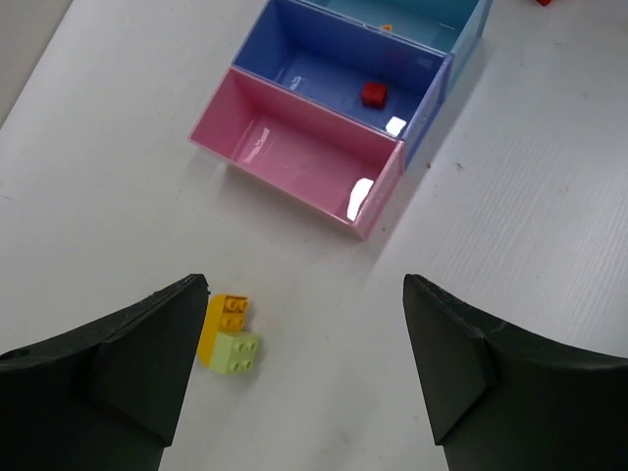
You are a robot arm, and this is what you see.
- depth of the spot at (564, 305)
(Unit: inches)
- 12.1 inches
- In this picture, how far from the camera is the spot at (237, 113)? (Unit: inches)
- 14.3 inches
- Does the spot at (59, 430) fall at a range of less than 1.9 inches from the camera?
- No
